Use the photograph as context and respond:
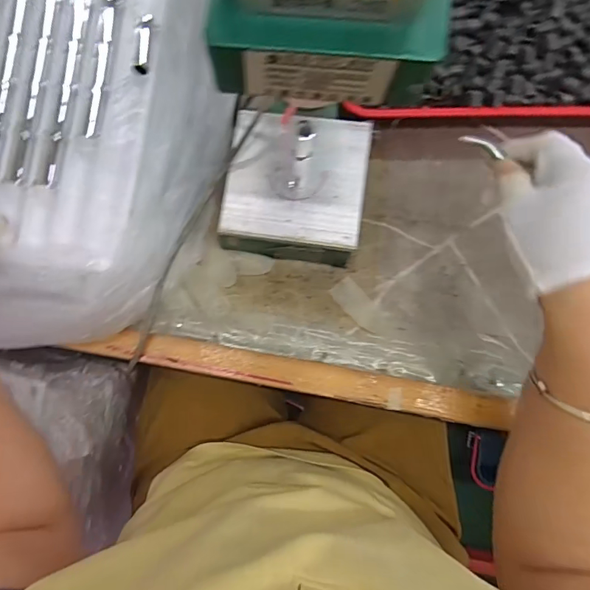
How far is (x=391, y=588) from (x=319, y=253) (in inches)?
10.46

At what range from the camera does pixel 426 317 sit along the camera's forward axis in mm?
441

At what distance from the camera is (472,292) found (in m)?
0.448

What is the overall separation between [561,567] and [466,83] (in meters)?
0.398

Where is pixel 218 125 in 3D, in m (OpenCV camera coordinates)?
(-0.075, -0.155, 0.405)

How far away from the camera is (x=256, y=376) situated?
1.259ft

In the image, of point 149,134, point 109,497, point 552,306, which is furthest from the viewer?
point 109,497

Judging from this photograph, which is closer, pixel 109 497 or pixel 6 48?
pixel 6 48

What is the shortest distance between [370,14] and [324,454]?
39.3 centimetres

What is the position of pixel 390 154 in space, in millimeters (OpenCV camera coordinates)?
(91, -142, 475)

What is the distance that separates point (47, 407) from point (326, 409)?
30.5cm

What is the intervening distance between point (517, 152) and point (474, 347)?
173mm

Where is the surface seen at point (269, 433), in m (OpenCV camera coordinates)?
(-0.032, 0.152, 0.472)

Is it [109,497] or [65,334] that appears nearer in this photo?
[65,334]

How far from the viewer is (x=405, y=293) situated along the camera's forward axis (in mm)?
446

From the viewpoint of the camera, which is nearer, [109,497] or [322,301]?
[322,301]

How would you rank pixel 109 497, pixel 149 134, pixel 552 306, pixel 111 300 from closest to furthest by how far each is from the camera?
1. pixel 552 306
2. pixel 111 300
3. pixel 149 134
4. pixel 109 497

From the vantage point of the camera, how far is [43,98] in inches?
15.00

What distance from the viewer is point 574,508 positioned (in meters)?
0.305

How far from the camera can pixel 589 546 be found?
0.972 feet

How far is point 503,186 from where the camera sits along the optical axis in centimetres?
34.8

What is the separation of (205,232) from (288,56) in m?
0.241

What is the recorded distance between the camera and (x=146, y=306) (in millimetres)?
371
